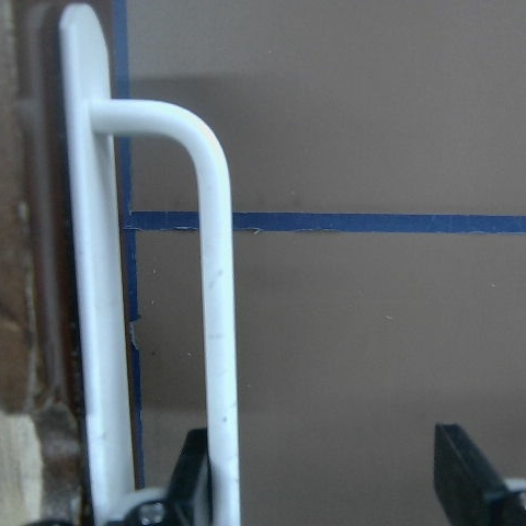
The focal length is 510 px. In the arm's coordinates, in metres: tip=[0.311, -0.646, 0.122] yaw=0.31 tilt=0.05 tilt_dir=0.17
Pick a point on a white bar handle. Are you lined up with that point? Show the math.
White bar handle: pixel (95, 117)
Where the gripper would land: (299, 347)
Offset right in the picture ≈ -0.066 m
Offset up in the picture ≈ 0.104 m
Picture right, in the arm's axes = (cos(yaw), sin(yaw)) = (cos(0.31), sin(0.31)) = (0.952, 0.305)
Picture up, in the arm's axes = (-sin(yaw), cos(yaw)) = (-0.305, 0.952)
Move = offset right × picture right + offset up × picture up = -0.066 × (0.952, 0.305) + 0.104 × (-0.305, 0.952) = (-0.095, 0.079) m
Target = tip + move = (0.311, -0.646) + (-0.095, 0.079) = (0.216, -0.567) m
Length of the move = √((-0.095)² + 0.079²) = 0.124 m
Lined up (within 0.02 m)? 0.124 ≥ 0.02, so no
